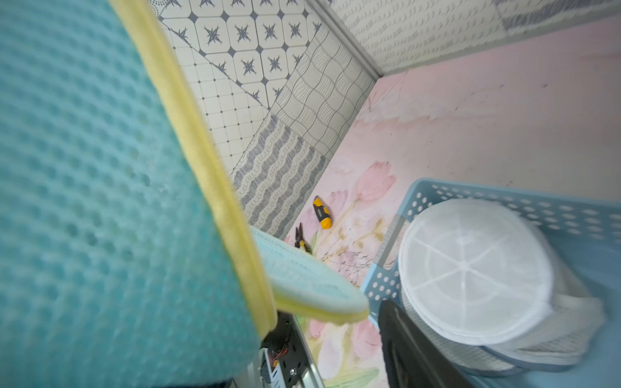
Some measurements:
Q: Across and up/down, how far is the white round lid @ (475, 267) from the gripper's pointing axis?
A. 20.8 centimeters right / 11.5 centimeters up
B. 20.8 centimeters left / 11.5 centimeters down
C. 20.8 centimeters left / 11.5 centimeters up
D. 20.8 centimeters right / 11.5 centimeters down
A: D
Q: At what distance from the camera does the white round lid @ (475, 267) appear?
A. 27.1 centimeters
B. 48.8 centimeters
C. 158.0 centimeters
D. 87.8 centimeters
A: A
